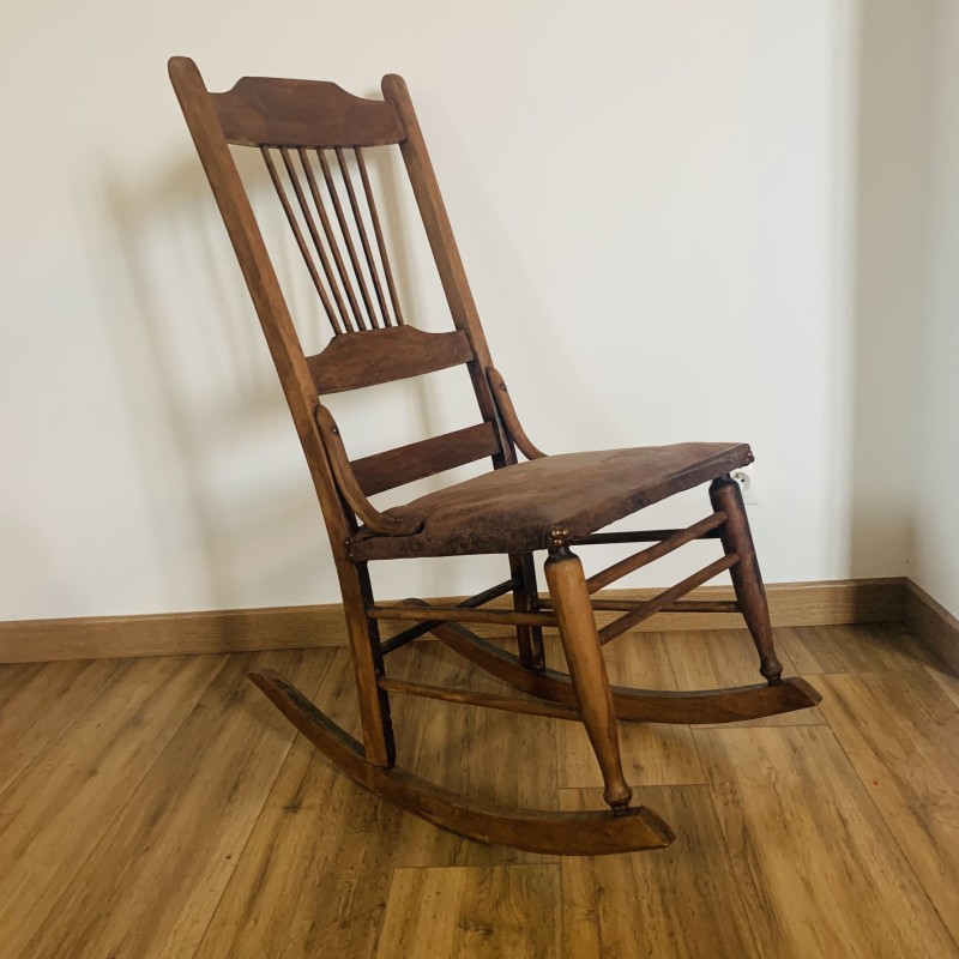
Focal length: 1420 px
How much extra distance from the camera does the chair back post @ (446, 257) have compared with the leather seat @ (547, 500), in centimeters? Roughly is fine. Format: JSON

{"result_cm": 35}

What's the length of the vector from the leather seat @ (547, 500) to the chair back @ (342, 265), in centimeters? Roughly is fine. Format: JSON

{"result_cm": 47}

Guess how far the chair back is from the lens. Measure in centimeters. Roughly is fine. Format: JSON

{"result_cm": 185}

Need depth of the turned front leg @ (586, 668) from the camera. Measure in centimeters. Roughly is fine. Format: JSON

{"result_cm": 156}

